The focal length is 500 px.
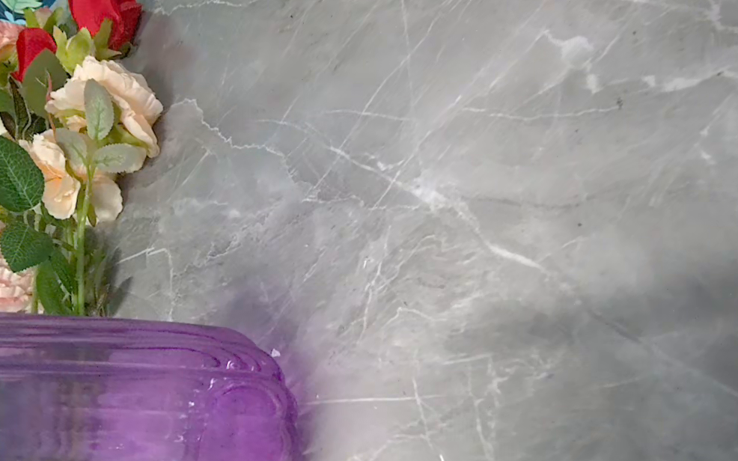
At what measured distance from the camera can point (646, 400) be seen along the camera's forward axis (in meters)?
0.153

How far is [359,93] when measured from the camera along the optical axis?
268 millimetres

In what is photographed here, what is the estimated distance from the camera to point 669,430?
0.147 meters

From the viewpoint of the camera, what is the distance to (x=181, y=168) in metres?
0.344

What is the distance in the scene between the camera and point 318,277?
0.243 meters

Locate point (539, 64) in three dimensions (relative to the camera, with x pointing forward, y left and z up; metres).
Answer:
(0.215, -0.067, 0.060)

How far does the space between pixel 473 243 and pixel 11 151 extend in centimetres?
29.0

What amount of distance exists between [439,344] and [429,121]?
96 mm

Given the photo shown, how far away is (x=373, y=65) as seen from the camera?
26.9cm

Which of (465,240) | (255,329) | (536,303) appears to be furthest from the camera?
(255,329)

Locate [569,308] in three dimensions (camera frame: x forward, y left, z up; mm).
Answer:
(175, -68, -26)

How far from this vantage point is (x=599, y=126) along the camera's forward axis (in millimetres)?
192

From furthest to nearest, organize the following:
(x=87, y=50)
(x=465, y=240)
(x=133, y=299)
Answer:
(x=87, y=50), (x=133, y=299), (x=465, y=240)

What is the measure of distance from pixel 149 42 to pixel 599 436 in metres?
0.435

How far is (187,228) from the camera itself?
0.318 m

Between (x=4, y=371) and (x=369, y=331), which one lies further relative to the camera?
(x=369, y=331)

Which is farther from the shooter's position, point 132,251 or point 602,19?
point 132,251

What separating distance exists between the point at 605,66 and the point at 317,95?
0.145 meters

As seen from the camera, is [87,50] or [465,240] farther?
[87,50]

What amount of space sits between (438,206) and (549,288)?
5.8 cm

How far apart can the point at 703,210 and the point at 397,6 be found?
0.173 metres

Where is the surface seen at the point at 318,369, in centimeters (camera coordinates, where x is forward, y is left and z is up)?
(22.4, 2.3, -6.0)

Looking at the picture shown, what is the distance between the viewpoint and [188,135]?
13.89 inches
